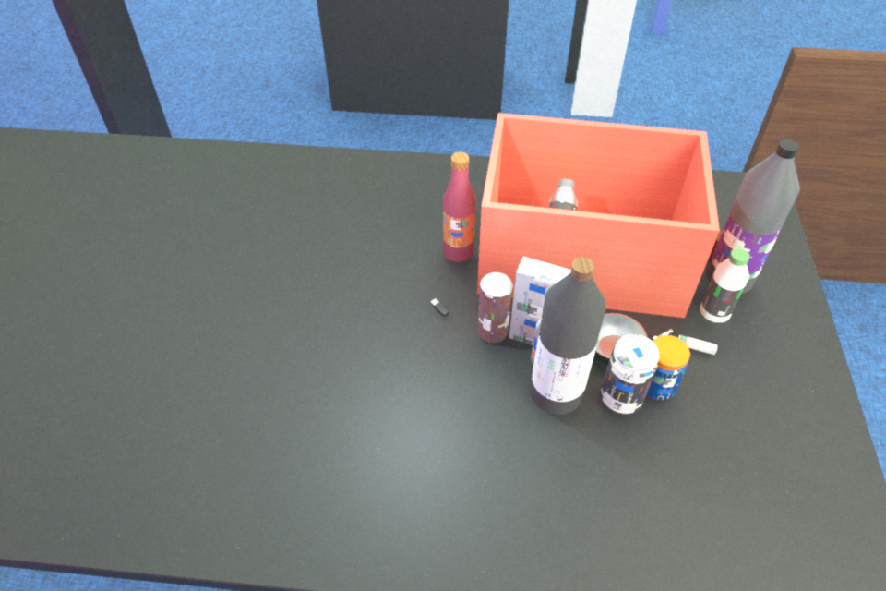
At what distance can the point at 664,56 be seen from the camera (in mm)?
3562

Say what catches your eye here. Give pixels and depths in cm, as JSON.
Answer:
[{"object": "battery", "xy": [699, 344], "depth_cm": 125.3}]

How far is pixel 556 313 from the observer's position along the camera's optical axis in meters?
1.011

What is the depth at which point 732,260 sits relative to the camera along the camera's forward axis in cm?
121.3

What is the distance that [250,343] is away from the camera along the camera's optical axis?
4.190 feet

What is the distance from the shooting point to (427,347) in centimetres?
127.1

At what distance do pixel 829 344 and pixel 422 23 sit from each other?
7.072 ft

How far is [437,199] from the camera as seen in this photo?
1.522 m

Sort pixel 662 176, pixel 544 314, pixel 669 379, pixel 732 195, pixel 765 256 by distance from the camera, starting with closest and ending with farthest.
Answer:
pixel 544 314 → pixel 669 379 → pixel 765 256 → pixel 662 176 → pixel 732 195

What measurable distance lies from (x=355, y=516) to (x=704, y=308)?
0.715m

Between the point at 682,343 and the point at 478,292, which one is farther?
the point at 478,292

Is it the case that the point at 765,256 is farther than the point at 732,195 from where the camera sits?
No

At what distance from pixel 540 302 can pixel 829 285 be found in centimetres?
185.8

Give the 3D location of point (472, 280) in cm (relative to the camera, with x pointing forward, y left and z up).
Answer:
(137.4, -5.7, 2.9)

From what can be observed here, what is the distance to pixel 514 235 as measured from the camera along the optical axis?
4.012ft

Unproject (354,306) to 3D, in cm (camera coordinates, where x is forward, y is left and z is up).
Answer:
(133.3, 16.3, -2.0)

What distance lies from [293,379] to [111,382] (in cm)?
30.9

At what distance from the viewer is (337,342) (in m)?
1.279
